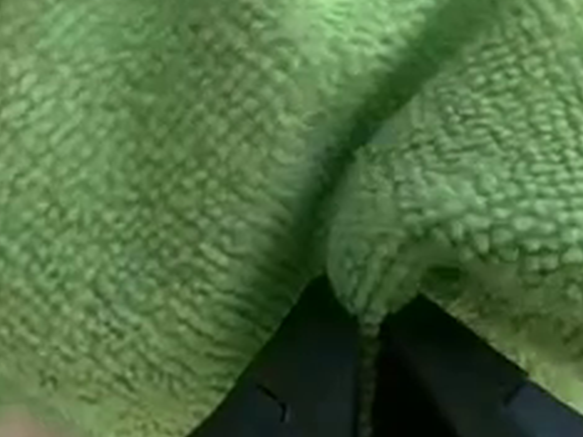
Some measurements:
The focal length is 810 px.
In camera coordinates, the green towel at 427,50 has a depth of 9.6 centimetres.
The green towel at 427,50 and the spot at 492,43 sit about 0.8 centimetres from each other.
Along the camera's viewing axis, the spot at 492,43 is 9.3 centimetres out.
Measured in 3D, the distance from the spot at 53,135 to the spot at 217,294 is 2.7 centimetres.
